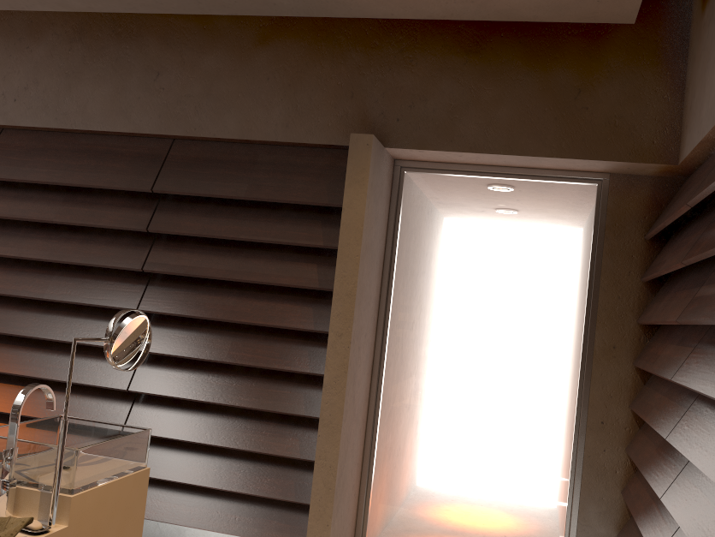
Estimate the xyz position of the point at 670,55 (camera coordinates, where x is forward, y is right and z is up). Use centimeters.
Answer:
(319, 132, 90)

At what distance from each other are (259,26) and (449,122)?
104 centimetres

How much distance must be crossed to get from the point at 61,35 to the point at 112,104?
479 mm

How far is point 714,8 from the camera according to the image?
2.71 meters

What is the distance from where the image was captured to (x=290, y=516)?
341 cm

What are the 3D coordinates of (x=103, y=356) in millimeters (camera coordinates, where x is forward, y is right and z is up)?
(3688, -1227, -426)

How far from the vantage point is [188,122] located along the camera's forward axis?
12.1 ft

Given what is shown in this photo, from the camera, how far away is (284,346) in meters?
3.46

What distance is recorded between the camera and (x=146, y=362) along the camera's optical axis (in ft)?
11.9

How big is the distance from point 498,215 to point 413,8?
104cm

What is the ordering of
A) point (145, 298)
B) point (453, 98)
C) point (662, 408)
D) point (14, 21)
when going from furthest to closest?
1. point (14, 21)
2. point (145, 298)
3. point (453, 98)
4. point (662, 408)

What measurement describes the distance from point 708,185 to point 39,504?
2.06 m

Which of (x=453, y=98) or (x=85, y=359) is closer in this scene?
(x=453, y=98)

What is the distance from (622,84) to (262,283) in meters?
1.79

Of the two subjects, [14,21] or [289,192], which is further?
[14,21]

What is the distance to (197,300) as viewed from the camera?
356cm

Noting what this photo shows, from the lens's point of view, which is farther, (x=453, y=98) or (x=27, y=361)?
(x=27, y=361)

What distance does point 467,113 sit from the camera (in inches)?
133

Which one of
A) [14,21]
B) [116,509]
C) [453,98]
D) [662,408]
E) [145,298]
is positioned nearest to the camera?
[116,509]

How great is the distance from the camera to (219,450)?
3532mm

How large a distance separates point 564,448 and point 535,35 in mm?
1852

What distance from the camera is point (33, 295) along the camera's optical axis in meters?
3.72

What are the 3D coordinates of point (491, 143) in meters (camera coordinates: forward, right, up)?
(3.34, 0.59, 0.55)
